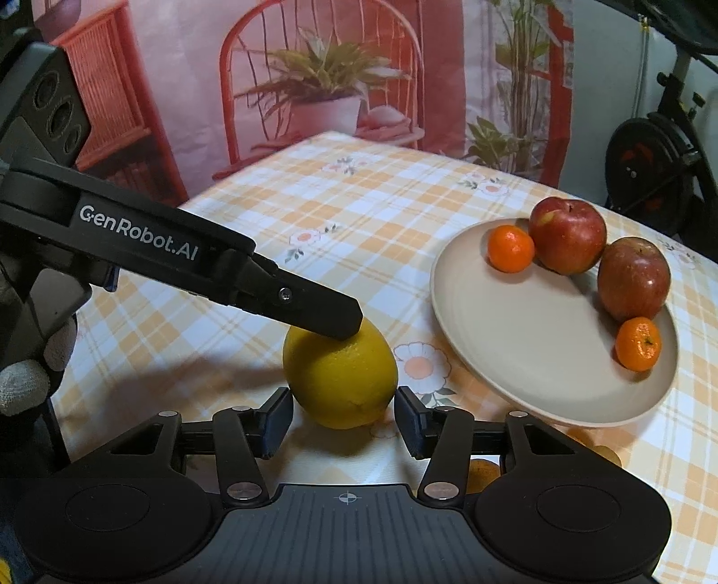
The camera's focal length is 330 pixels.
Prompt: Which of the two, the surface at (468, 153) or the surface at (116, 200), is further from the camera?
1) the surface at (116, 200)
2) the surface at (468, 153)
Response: 2)

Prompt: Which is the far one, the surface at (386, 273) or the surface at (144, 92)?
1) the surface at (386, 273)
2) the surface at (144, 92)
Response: 2)

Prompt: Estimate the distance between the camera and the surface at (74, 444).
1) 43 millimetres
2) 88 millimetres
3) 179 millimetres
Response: 3)

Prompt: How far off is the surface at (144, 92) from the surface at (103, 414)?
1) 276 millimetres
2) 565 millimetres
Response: 2)

